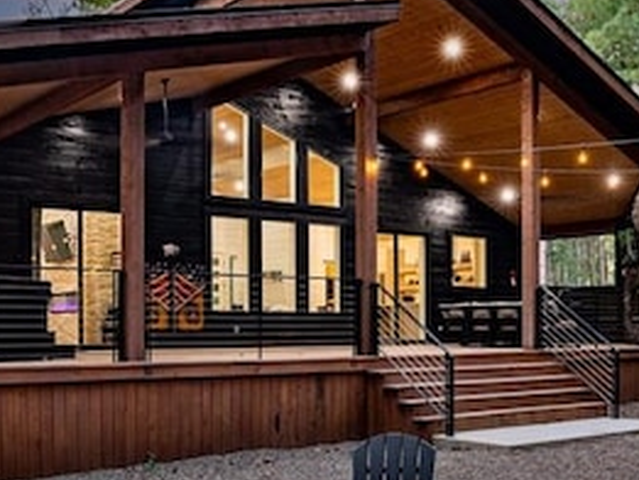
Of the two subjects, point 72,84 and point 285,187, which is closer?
point 72,84

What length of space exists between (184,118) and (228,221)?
1.78m

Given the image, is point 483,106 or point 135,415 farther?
point 483,106

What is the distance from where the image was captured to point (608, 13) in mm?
25621

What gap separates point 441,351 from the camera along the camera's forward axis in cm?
1124

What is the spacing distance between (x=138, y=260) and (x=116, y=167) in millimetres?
4896

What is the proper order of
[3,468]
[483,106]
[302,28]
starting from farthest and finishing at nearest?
[483,106], [302,28], [3,468]

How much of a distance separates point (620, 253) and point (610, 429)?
28.3 ft

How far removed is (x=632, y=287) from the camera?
55.7 feet

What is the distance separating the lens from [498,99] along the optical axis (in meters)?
15.6

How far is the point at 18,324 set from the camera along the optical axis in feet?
29.4

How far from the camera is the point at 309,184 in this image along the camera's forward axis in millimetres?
15837

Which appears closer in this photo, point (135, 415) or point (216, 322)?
point (135, 415)

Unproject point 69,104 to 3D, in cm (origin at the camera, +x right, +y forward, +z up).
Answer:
(-322, 1168, 173)

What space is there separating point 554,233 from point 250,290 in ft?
26.3

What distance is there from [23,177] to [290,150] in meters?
4.67

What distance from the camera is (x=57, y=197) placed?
43.2 feet

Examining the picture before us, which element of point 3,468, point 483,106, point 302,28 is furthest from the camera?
point 483,106

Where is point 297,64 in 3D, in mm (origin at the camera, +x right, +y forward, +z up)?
(-298, 11881, 2233)

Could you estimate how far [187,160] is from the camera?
568 inches

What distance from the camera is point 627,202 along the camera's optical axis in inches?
698

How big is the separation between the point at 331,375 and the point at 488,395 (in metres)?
2.14

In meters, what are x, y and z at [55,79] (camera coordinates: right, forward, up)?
(-2.64, 9.06, 1.58)
